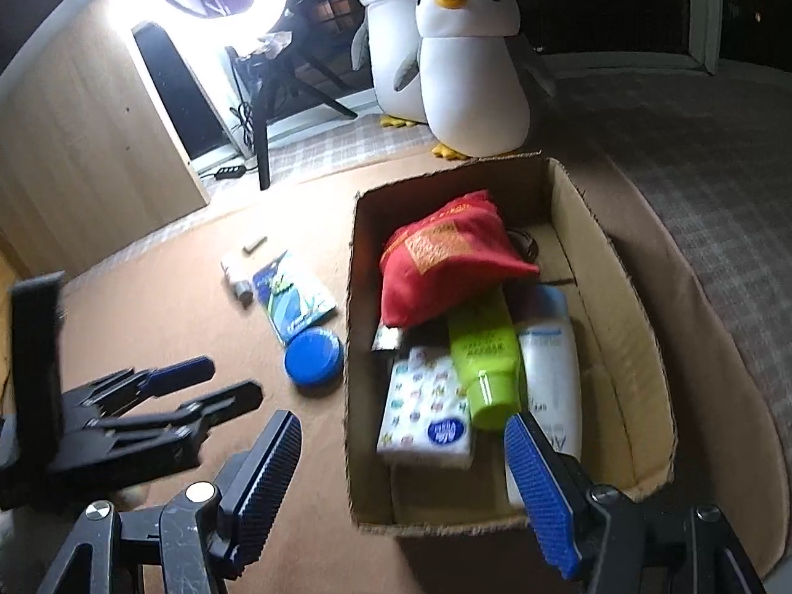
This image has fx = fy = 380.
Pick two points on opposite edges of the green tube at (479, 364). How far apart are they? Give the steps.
True size ≈ 4.1 cm
Opposite edges: (456, 372), (520, 352)
Apparent size = √((520 − 456)² + (372 − 352)²) = 67 px
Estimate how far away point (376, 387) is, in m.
0.25
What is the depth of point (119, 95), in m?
0.38
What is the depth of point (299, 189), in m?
0.46
